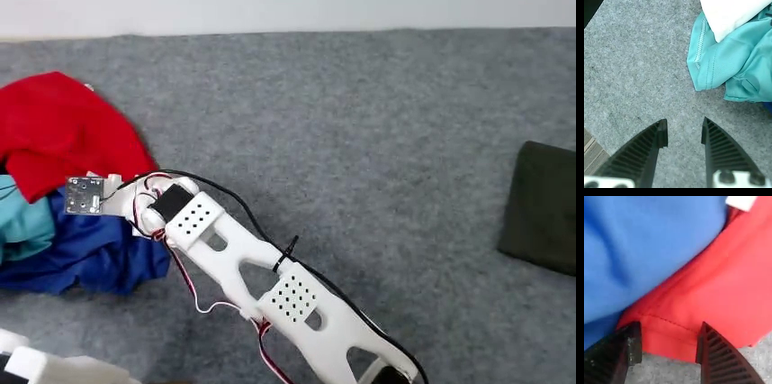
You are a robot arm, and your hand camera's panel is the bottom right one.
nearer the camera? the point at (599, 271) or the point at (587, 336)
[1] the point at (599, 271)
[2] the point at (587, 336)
1
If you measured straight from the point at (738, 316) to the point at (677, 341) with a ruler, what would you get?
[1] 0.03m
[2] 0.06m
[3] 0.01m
1
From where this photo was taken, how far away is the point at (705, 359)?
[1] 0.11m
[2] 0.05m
1
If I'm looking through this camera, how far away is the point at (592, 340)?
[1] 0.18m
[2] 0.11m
2
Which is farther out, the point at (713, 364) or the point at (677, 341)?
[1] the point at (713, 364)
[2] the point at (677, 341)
2
